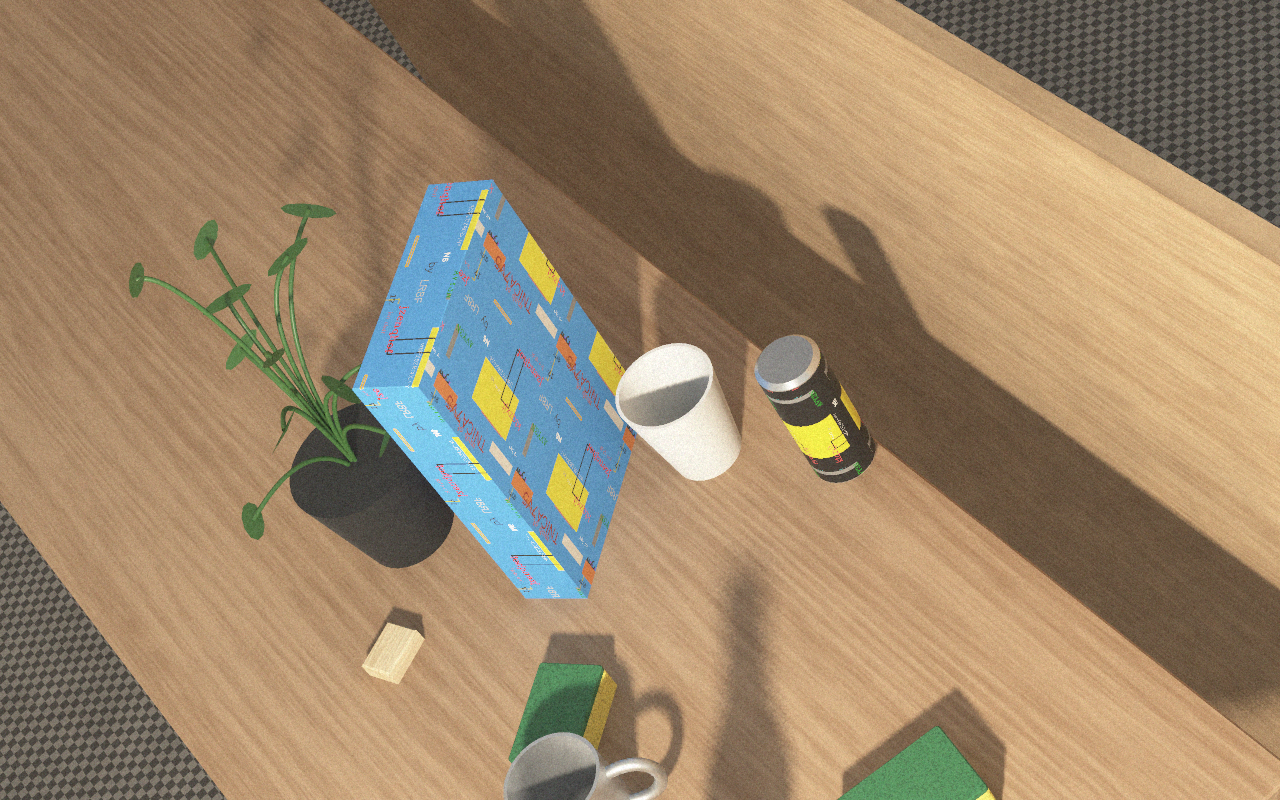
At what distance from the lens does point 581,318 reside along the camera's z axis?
208.3cm

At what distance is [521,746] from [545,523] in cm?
17.5

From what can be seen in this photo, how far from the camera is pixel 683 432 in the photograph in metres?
2.036

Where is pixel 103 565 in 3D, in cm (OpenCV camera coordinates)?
(-48.4, 14.9, 233.3)

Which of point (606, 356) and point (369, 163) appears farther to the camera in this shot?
point (369, 163)

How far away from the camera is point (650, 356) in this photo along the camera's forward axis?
2081mm

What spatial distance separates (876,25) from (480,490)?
1.579 ft

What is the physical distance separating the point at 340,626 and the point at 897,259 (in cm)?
55.8

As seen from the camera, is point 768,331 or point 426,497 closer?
point 426,497

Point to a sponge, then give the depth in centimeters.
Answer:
(566, 704), 198.3 centimeters

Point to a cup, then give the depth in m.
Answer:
(680, 410), 2.120 m

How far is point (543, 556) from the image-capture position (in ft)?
6.678

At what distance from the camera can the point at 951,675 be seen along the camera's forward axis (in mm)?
1893

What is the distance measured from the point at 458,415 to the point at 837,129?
37.8 centimetres

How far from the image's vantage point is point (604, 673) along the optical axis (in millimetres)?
1995

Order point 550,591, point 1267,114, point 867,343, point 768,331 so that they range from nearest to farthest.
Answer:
point 550,591, point 867,343, point 768,331, point 1267,114

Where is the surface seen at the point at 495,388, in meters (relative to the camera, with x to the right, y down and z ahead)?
(-0.110, -0.009, 1.961)

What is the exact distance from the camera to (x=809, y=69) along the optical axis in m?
1.957

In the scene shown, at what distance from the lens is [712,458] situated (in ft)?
6.814
